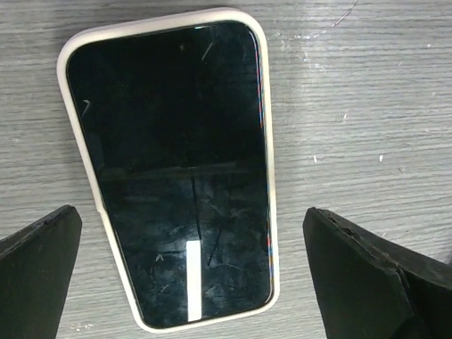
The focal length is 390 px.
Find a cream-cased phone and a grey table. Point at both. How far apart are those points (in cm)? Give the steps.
Cream-cased phone: pixel (175, 165), depth ≈ 15.8 cm
Grey table: pixel (398, 62), depth ≈ 16.5 cm
Offset in the image plane ≈ 10.5 cm
Depth offset = 16.5 - 15.8 = 0.7 cm
Straight-line distance = √(offset in the image plane² + depth offset²) = √(10.5² + 0.7²) = 10.5 cm
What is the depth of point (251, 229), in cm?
17.9
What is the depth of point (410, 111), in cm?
17.7
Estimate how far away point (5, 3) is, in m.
0.129
